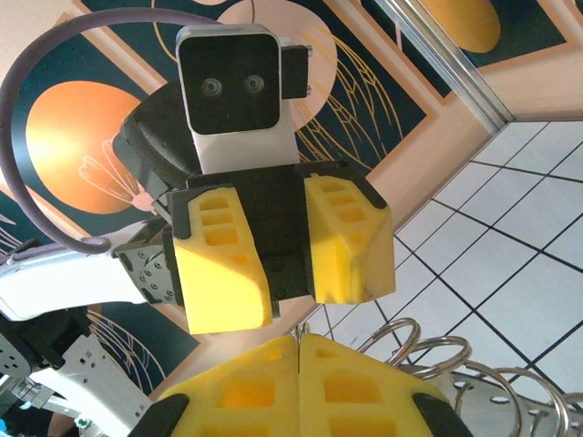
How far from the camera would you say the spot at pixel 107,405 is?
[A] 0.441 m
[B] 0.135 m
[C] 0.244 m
[A] 0.441 m
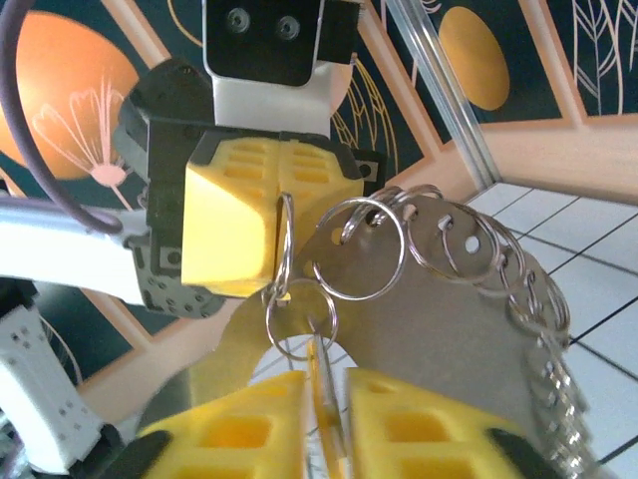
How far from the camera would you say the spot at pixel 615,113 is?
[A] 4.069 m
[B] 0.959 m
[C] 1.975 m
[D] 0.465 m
[D] 0.465 m
